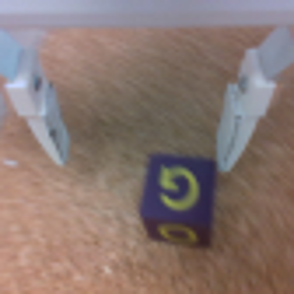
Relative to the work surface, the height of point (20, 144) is 0 millimeters.
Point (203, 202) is 36 millimeters above the work surface.
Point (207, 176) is 36 millimeters above the work surface.
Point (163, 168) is 37 millimeters above the work surface.
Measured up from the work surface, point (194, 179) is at 36 millimeters.
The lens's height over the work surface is 198 millimeters.
